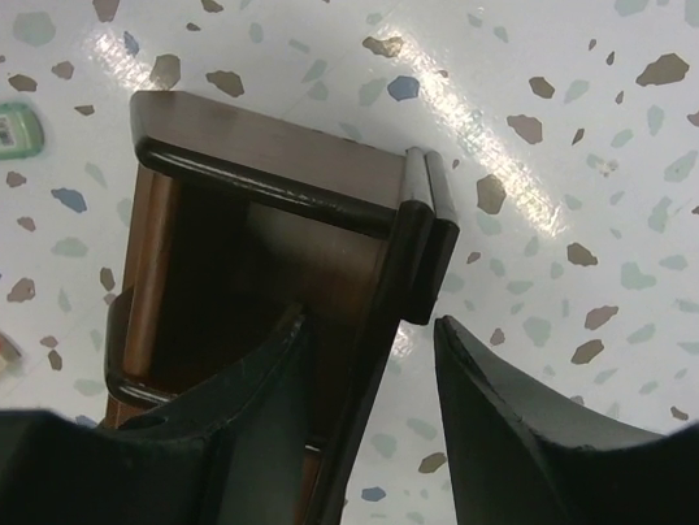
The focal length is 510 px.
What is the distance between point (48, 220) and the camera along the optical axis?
0.289 meters

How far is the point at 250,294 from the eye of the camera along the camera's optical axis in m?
0.221

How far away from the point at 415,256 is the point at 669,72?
0.200 metres

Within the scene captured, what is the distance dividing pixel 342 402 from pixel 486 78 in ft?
0.578

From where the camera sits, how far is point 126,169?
0.907 ft

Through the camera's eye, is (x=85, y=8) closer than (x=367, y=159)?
No

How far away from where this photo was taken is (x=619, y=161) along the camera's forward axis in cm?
25.6

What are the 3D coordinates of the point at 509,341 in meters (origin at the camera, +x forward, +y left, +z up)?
(0.293, -0.094, -0.046)

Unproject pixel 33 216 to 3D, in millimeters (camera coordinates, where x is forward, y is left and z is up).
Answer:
(289, 174, 25)

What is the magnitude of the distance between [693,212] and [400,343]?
175 millimetres

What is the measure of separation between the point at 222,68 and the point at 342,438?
192mm

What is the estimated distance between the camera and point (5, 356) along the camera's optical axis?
309 millimetres

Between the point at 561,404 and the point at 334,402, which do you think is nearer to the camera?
the point at 561,404

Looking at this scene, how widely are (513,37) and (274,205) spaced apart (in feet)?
0.557

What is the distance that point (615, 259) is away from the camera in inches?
10.76

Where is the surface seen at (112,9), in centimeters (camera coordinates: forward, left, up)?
(25.1, 11.5, 12.3)

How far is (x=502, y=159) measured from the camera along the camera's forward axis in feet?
0.855

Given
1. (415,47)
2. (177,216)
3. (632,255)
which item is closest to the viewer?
(177,216)

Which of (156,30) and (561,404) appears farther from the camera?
(156,30)

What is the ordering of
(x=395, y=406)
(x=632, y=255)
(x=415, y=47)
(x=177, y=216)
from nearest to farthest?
(x=177, y=216), (x=415, y=47), (x=632, y=255), (x=395, y=406)

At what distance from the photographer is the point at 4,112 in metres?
0.259

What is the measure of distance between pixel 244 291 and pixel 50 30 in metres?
0.167

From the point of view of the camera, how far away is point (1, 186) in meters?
0.284
